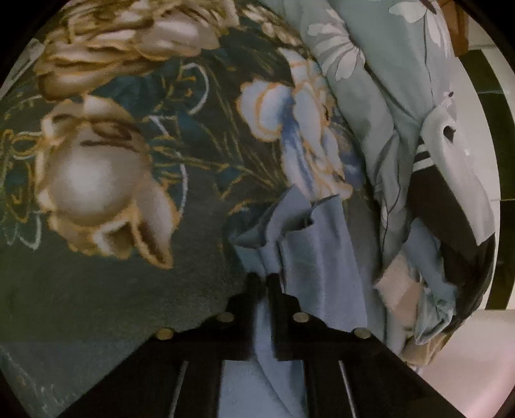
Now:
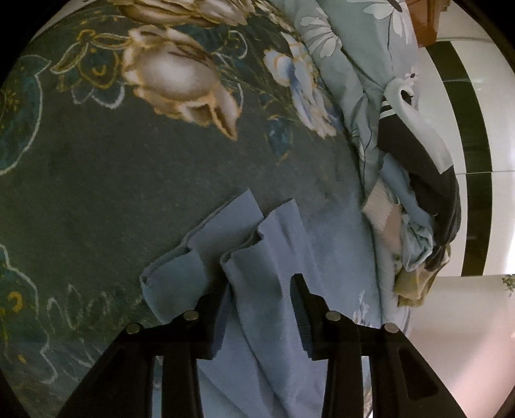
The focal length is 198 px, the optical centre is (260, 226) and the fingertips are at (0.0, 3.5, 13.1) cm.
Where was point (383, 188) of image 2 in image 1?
[404, 261]
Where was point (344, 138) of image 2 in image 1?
[364, 194]
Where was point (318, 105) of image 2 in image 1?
[327, 155]
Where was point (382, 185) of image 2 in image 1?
[404, 257]
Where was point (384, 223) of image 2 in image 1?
[398, 301]
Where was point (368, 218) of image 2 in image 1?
[381, 296]
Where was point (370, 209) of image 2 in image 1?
[385, 285]
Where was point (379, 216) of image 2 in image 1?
[394, 294]
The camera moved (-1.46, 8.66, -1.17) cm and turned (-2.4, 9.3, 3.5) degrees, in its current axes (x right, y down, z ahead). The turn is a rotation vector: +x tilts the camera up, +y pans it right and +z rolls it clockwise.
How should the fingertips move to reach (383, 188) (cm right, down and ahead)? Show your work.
Same point in image 1: (404, 261)
Lens distortion: too large to triangulate
Depth ≈ 27.7 cm
Right of the camera ≈ 20.2 cm
Down from the camera ≈ -6.2 cm
Offset = (right, down, depth) − fingertips = (20.2, -6.2, 27.7) − (0.0, 3.5, 13.1) = (20.2, -9.7, 14.6) cm
If I closed now, would that point be between the fingertips? no
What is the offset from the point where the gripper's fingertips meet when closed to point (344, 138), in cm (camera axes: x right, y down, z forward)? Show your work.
Same point in image 1: (364, 194)
Lens distortion: too large to triangulate
Depth ≈ 27.9 cm
Right of the camera ≈ 13.7 cm
Down from the camera ≈ -14.2 cm
Offset = (right, down, depth) − fingertips = (13.7, -14.2, 27.9) − (0.0, 3.5, 13.1) = (13.7, -17.7, 14.8) cm
If I closed now, would that point be between the fingertips? no
